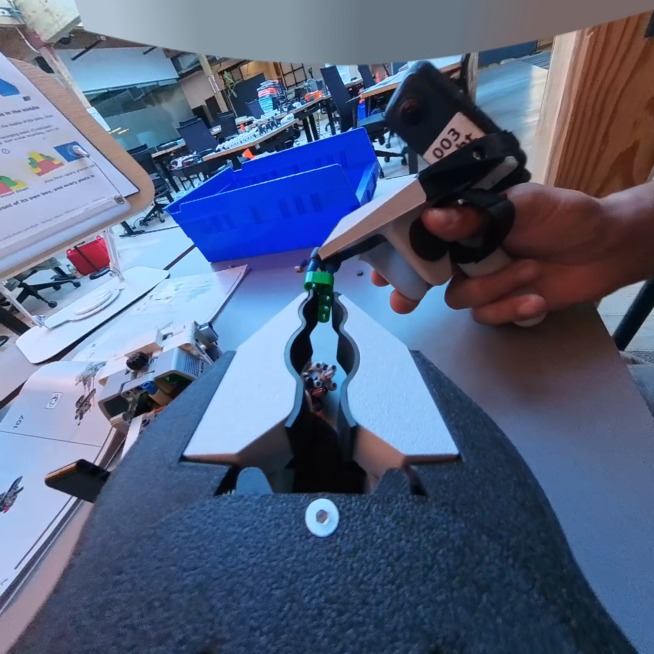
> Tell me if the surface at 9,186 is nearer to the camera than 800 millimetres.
Yes
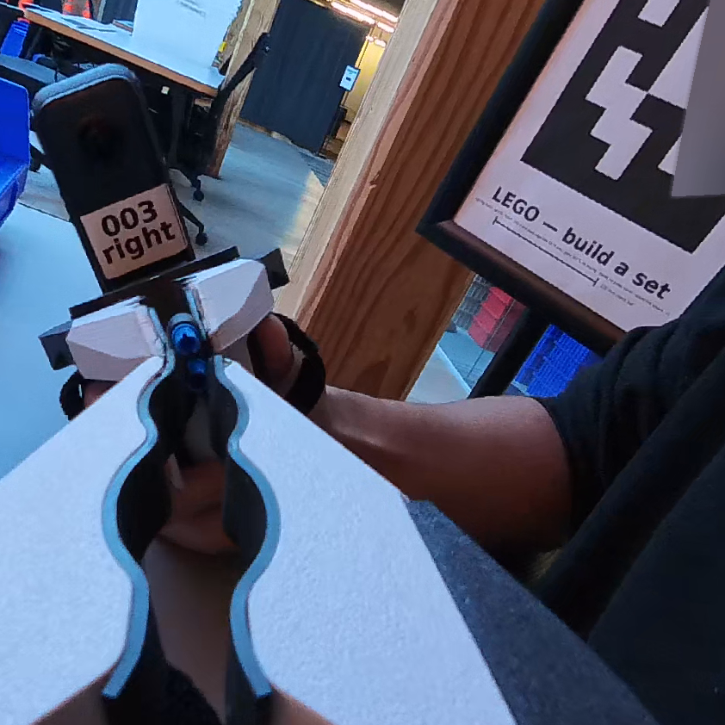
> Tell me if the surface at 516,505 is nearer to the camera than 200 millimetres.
No
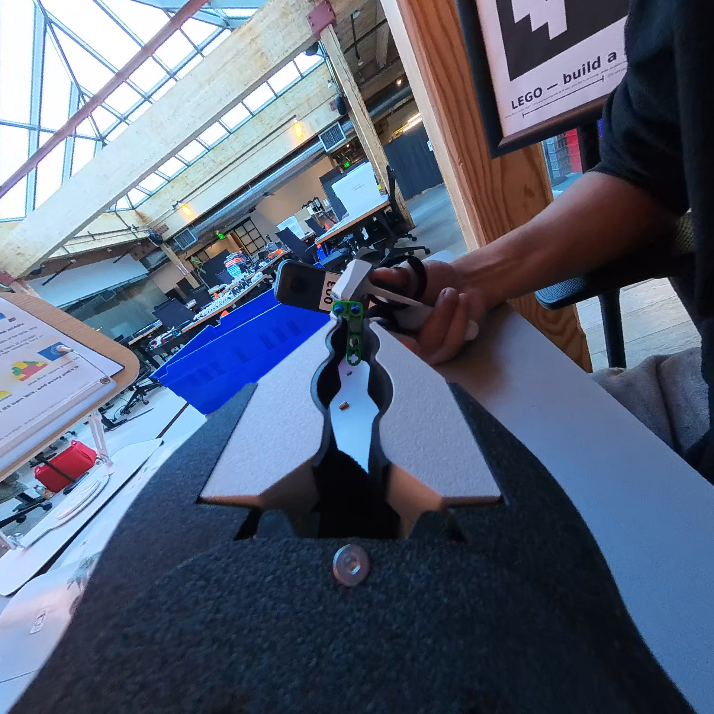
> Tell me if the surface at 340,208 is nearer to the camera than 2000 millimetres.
No
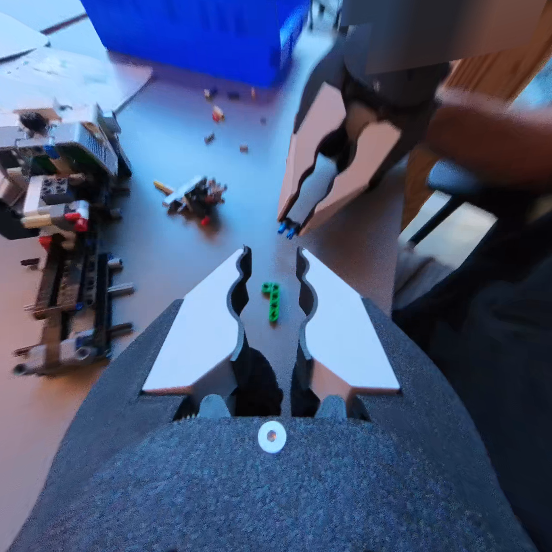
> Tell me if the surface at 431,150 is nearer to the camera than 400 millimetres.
Yes
